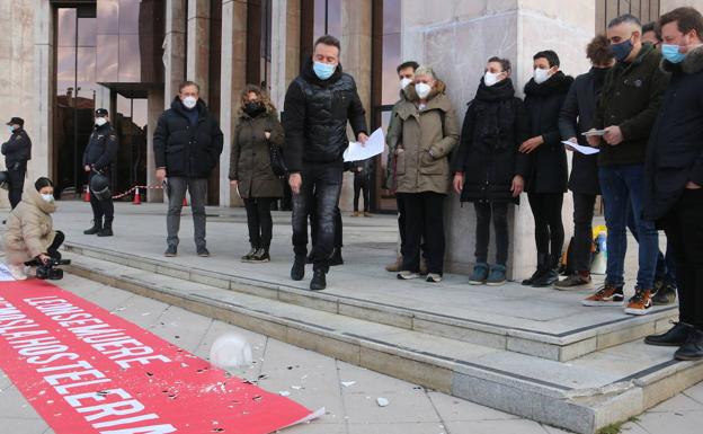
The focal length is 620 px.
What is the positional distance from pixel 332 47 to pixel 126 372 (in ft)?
9.39

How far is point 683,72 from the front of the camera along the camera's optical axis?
11.6ft

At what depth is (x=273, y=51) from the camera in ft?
60.8

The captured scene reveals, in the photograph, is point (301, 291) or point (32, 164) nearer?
point (301, 291)

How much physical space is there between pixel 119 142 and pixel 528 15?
78.1ft

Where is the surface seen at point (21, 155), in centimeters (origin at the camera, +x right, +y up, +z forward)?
(-605, 114, 1144)

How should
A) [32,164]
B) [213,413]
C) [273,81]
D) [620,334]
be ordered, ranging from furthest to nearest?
[32,164] > [273,81] > [620,334] > [213,413]

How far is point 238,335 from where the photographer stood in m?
4.49

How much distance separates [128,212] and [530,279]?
1354cm

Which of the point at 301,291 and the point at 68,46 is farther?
the point at 68,46

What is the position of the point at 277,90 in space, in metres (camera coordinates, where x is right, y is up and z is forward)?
(-2.14, 3.66, 18.08)

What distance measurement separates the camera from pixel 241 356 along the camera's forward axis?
12.5ft

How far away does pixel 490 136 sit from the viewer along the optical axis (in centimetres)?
517

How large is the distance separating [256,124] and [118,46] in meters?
20.0

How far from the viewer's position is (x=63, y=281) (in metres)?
6.65

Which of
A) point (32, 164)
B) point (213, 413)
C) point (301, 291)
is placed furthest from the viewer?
point (32, 164)

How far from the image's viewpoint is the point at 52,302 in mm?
5582

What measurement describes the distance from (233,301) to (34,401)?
1.94m

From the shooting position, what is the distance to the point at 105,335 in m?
4.48

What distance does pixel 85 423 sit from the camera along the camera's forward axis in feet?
9.34

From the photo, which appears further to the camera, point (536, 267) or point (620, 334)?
point (536, 267)

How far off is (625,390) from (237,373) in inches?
83.0

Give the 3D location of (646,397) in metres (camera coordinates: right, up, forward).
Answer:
(1.44, -0.88, 3.05)
